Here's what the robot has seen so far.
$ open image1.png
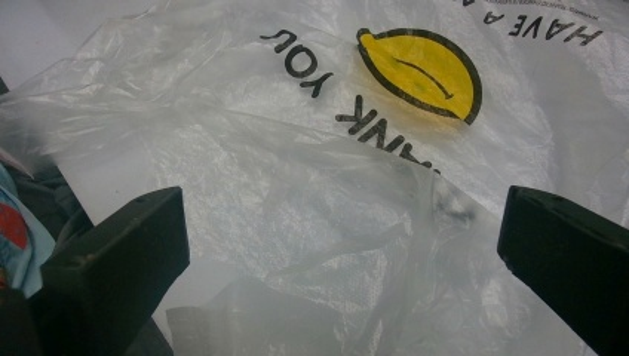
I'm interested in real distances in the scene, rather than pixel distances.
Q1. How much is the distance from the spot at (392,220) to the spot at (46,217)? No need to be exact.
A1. 23 centimetres

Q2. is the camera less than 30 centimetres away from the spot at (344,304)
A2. yes

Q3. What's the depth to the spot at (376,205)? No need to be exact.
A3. 22 centimetres

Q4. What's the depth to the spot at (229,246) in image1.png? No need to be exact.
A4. 21 centimetres

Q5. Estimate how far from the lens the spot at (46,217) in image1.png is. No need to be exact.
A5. 22 centimetres

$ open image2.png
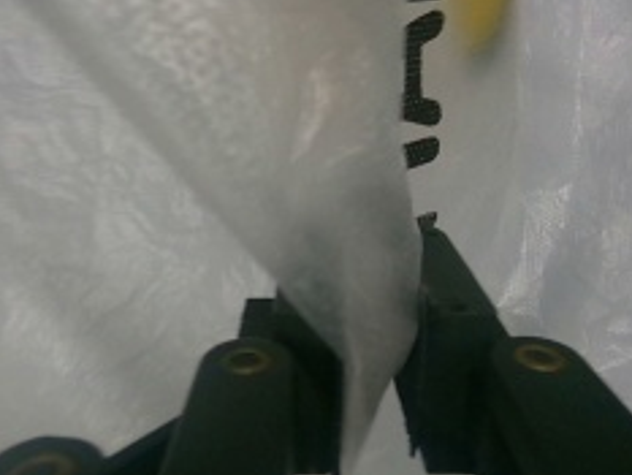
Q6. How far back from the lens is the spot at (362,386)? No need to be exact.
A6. 8 centimetres

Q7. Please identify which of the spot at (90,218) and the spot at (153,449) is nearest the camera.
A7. the spot at (153,449)

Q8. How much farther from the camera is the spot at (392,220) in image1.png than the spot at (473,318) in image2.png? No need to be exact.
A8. 14 centimetres

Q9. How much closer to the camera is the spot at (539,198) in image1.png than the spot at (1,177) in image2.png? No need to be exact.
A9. 12 centimetres

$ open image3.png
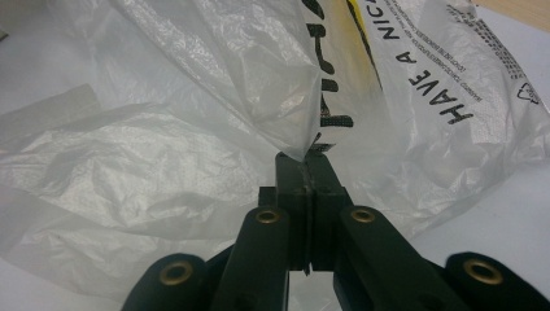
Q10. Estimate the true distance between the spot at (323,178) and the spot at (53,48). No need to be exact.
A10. 35 centimetres

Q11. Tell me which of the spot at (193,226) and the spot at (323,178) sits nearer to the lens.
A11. the spot at (323,178)

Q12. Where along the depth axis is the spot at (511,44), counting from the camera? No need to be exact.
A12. 25 centimetres

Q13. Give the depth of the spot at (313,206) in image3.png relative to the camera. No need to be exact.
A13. 8 centimetres

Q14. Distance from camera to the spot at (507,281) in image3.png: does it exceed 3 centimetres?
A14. yes

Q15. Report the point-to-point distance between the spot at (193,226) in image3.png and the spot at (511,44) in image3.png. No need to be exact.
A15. 31 centimetres

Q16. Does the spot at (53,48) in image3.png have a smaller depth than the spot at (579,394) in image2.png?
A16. no

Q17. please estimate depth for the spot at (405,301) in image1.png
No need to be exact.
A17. 19 centimetres

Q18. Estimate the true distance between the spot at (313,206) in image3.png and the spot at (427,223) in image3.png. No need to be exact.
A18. 16 centimetres

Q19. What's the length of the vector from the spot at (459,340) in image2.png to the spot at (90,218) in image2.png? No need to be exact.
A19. 16 centimetres

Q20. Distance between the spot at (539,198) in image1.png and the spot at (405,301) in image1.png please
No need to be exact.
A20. 13 centimetres

